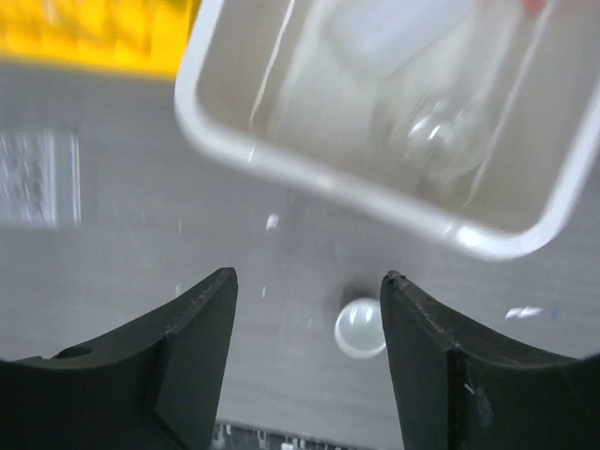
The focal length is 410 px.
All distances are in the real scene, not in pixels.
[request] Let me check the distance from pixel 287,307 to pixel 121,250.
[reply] 6.3 in.
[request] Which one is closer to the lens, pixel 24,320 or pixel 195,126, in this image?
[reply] Pixel 195,126.
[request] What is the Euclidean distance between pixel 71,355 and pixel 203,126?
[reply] 6.3 in.
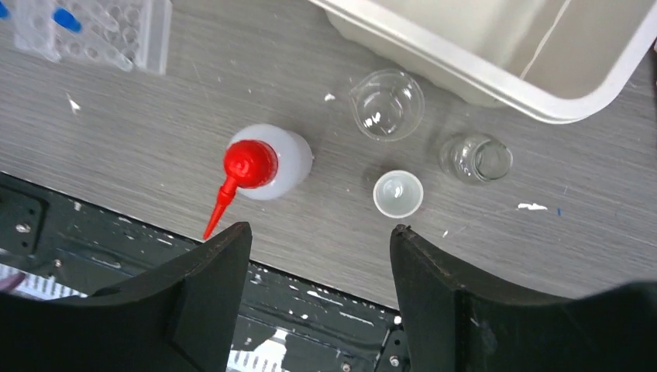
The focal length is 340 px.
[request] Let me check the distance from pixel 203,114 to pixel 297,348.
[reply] 10.9 in.
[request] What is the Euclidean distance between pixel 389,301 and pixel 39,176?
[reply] 16.5 in.
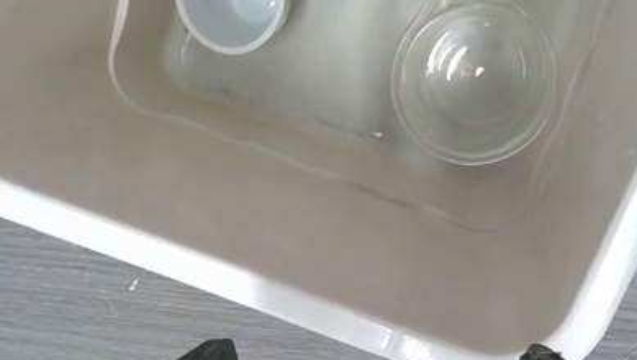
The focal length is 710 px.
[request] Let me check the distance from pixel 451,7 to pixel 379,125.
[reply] 2.3 in.
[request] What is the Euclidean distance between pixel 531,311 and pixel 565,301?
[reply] 0.6 in.
